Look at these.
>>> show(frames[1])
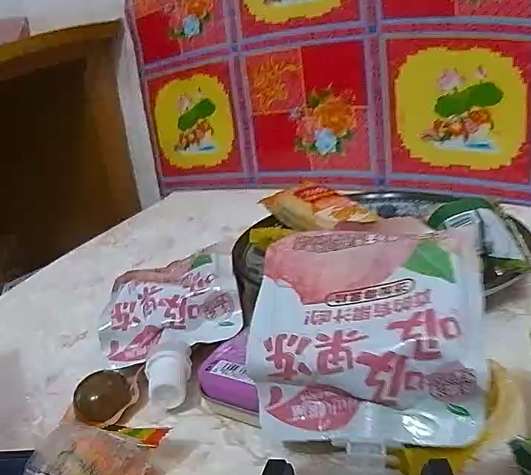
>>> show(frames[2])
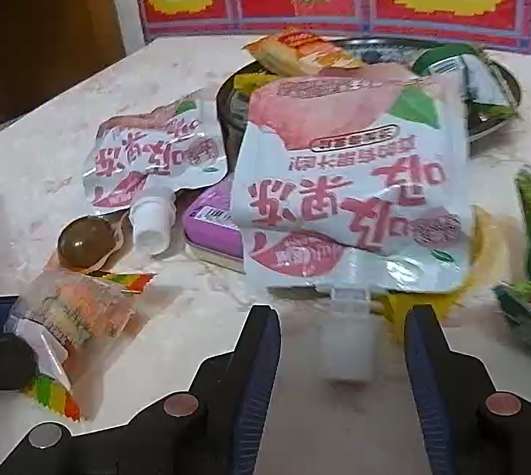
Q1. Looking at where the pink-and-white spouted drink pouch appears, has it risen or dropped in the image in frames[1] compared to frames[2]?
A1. dropped

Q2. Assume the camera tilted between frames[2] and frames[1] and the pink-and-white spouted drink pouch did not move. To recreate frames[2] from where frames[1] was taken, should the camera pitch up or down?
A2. down

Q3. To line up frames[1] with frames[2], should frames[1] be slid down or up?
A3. up

